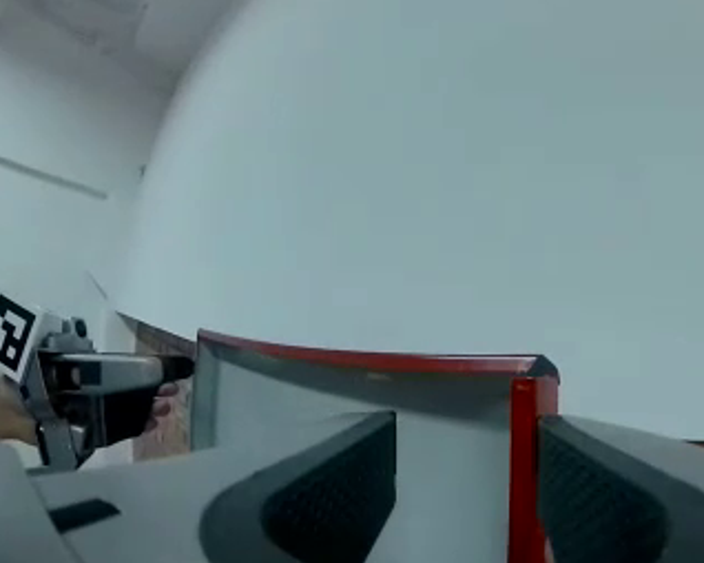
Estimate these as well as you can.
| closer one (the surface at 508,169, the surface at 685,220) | the surface at 685,220 |
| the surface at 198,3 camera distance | 167.7 cm |
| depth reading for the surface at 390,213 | 27.5 cm |
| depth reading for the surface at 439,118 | 25.2 cm |
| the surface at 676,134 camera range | 11.1 cm |
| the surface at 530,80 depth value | 18.9 cm |
